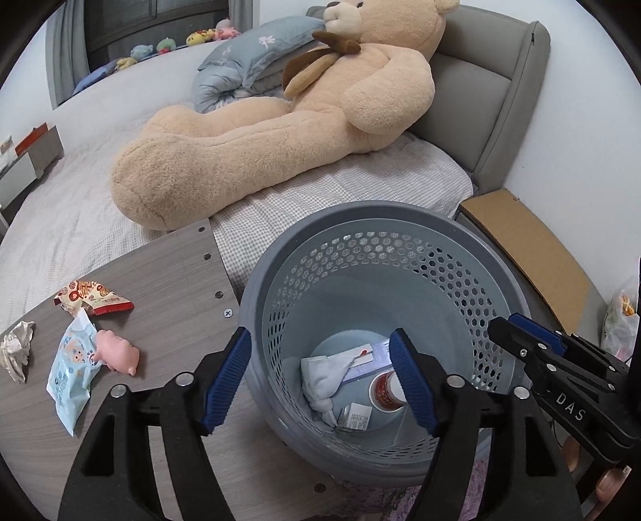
Query: How much distance separates the camera from the red-and-white cup located at (x=387, y=391)?
Result: around 12.3 inches
Query: Depth reading at the small packet located at (x=355, y=417)?
Result: around 10.8 inches
Query: Depth of the wooden table located at (x=172, y=261) from the viewer?
Result: around 9.0 inches
Query: Compare the depth of the point at (x=460, y=134) and the grey perforated trash bin located at (x=497, y=281). Which is farther?
Result: the point at (x=460, y=134)
